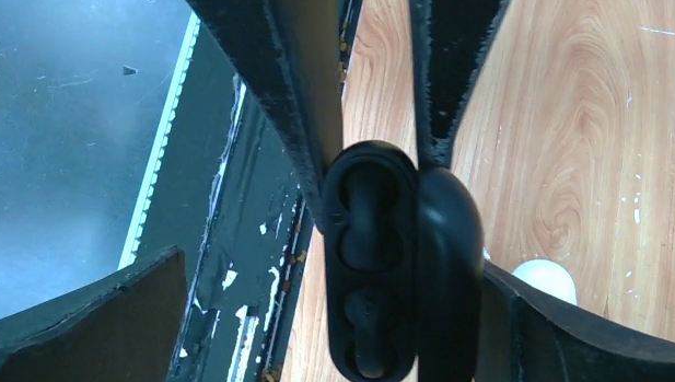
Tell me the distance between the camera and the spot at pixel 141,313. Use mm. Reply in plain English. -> Estimated at 113 millimeters.
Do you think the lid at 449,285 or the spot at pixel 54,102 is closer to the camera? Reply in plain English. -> The lid at 449,285 is closer to the camera.
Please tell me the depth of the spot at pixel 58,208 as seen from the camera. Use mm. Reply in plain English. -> Looks like 380 millimeters.
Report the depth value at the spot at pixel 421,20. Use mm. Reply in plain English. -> It's about 84 millimeters away.
